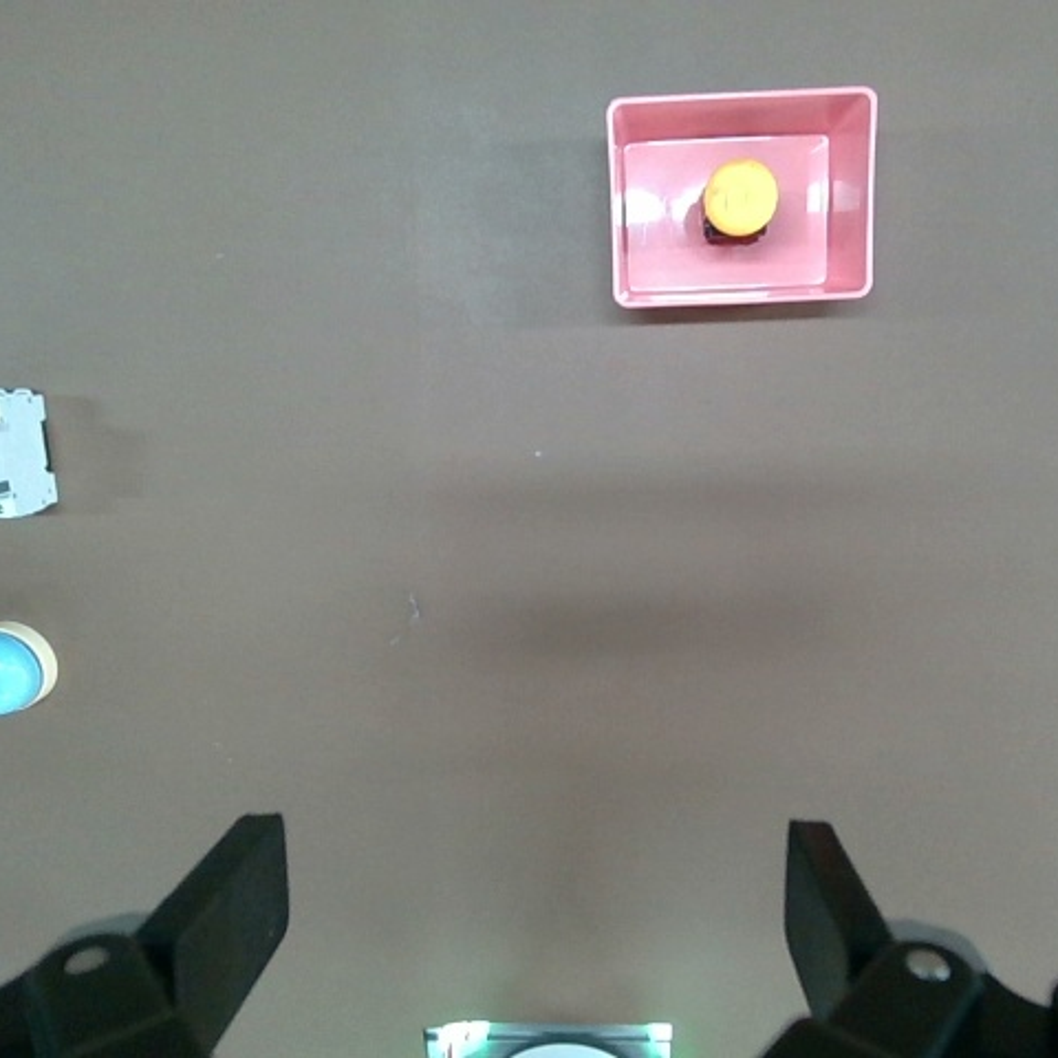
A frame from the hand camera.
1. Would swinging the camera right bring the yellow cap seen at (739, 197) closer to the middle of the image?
Yes
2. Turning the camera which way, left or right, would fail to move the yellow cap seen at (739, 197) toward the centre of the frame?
Left
